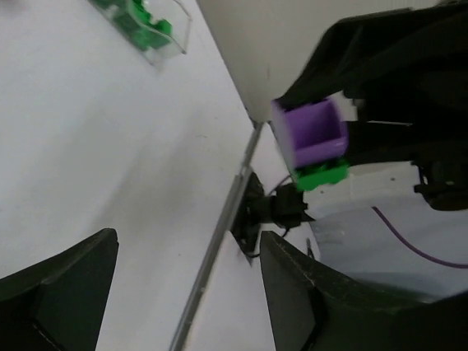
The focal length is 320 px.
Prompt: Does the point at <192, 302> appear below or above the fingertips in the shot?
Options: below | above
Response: below

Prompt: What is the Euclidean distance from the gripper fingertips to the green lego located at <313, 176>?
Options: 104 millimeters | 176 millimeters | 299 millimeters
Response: 104 millimeters

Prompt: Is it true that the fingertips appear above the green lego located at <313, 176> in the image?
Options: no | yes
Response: no

